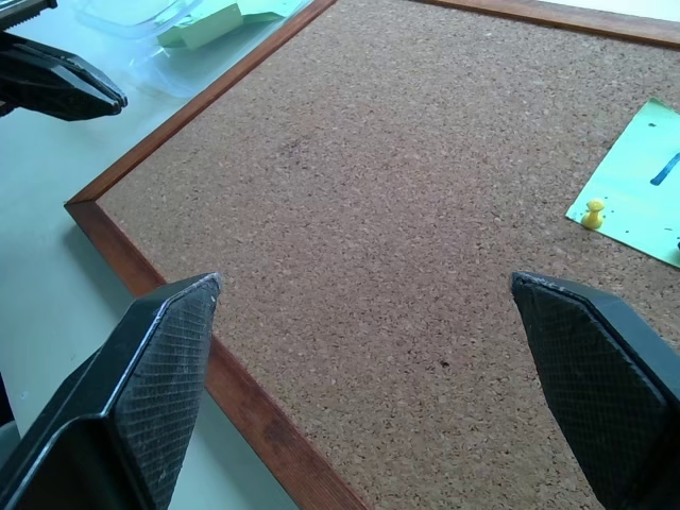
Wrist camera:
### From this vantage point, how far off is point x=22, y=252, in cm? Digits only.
28

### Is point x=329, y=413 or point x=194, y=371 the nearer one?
point x=194, y=371

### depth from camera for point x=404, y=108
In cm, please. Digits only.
25

